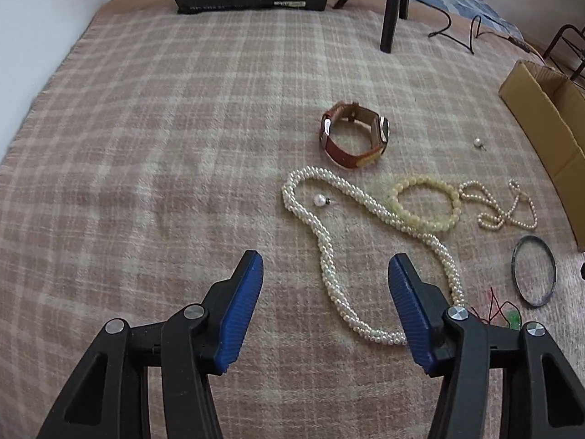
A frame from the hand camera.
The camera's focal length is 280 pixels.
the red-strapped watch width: 5.5 centimetres.
